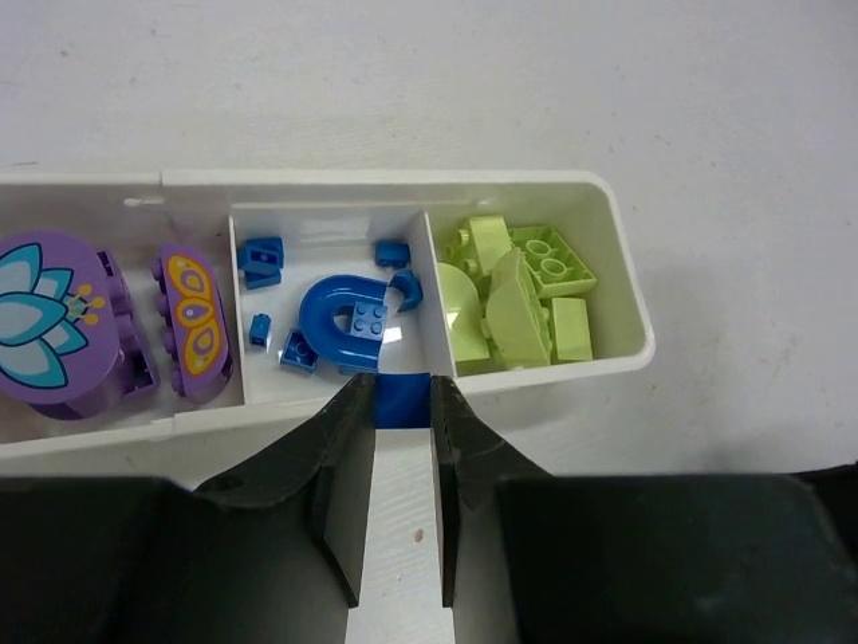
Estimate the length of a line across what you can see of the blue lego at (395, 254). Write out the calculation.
True span ≈ 1.7 cm
Endpoints: (376, 254), (409, 254)
Apparent span = 409 - 376 = 33 px
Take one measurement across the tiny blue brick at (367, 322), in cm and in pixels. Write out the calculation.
True span ≈ 1.6 cm
Endpoints: (365, 337), (371, 304)
Apparent span = sqrt((371 - 365)^2 + (337 - 304)^2) = 34 px
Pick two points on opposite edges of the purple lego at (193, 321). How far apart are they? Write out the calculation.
True span ≈ 2.0 cm
Endpoints: (169, 327), (223, 316)
Apparent span = sqrt((223 - 169)^2 + (327 - 316)^2) = 55 px
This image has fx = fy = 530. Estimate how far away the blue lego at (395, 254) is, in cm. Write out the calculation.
Distance = focal length * true span / apparent span = 530 * 1.7 / 33 = 27.3 cm
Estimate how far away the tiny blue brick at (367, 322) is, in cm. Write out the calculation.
Distance = focal length * true span / apparent span = 530 * 1.6 / 34 = 24.9 cm
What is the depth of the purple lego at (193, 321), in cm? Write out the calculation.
Distance = focal length * true span / apparent span = 530 * 2.0 / 55 = 19.3 cm
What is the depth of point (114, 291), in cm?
18.8
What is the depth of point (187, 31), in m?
0.283
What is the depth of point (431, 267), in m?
0.241
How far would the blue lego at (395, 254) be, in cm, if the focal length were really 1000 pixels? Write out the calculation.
Distance = focal length * true span / apparent span = 1000 * 1.7 / 33 = 51.5 cm
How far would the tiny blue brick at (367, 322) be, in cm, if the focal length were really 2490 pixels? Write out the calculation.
Distance = focal length * true span / apparent span = 2490 * 1.6 / 34 = 117.2 cm
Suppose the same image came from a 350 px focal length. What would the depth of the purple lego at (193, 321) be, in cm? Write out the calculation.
Distance = focal length * true span / apparent span = 350 * 2.0 / 55 = 12.7 cm
